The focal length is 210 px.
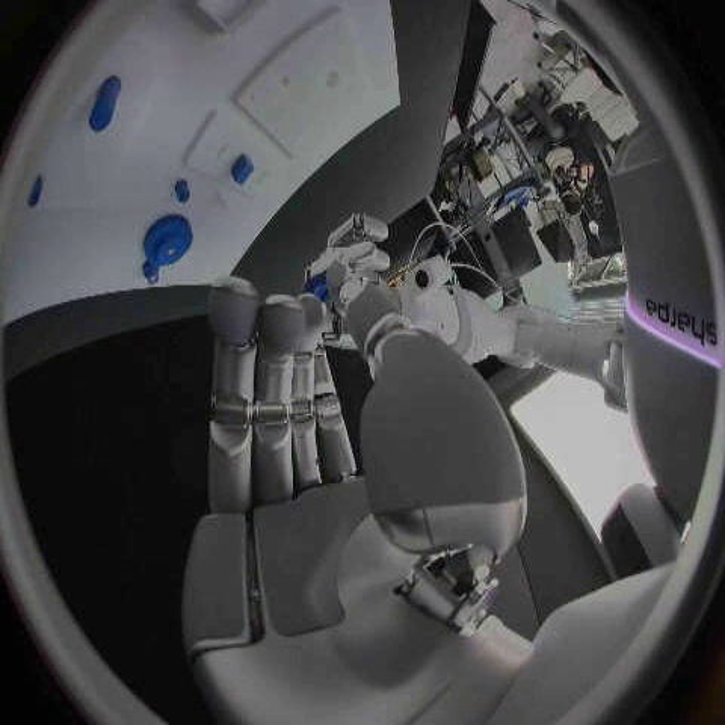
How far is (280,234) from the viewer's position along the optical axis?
0.34 meters

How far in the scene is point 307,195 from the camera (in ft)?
0.95

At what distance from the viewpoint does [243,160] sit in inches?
5.83

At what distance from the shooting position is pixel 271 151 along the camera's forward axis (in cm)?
17.0

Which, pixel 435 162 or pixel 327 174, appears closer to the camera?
pixel 327 174

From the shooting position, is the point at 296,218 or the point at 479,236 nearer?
the point at 296,218

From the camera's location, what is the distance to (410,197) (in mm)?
516

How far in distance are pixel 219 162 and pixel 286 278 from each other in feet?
1.27

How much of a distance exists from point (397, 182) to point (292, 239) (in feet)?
0.89

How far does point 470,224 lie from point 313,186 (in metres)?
1.18

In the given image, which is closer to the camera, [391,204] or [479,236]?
[391,204]

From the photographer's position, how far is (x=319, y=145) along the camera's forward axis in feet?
0.68

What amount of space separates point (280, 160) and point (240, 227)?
0.10 metres

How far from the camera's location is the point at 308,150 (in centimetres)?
20.3

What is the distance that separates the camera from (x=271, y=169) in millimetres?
194

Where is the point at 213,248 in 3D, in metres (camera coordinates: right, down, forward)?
(-0.213, -0.135, 0.242)

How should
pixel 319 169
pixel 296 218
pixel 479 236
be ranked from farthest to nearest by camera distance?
1. pixel 479 236
2. pixel 296 218
3. pixel 319 169

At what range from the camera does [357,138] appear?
229mm

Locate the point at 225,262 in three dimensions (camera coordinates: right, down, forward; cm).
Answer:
(-22.4, -13.7, 29.1)

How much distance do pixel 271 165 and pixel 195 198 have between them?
0.306 ft

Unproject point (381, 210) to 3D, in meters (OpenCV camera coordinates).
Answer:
(0.069, -0.335, 0.504)

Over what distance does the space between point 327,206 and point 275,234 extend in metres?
0.11

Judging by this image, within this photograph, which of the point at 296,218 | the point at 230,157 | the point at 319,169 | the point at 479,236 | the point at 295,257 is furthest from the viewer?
the point at 479,236
